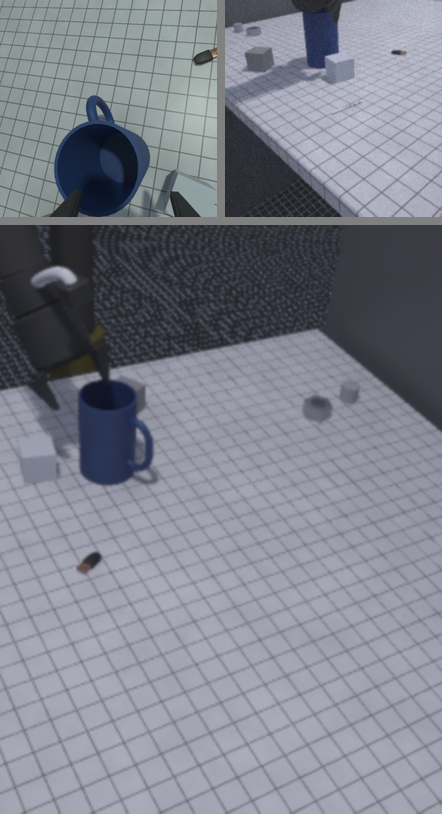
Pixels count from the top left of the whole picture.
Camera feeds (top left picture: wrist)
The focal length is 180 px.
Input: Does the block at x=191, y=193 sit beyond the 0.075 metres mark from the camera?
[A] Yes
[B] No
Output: A
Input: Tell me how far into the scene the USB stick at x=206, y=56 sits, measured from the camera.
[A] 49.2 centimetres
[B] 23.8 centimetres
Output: B
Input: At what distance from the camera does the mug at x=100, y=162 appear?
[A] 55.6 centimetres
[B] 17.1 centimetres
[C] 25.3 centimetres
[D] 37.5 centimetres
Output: C
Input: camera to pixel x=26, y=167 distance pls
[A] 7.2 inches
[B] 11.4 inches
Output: B
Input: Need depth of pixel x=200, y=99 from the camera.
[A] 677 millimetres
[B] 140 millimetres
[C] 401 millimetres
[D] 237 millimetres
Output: D
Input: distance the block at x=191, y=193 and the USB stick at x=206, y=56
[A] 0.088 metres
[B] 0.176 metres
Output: B
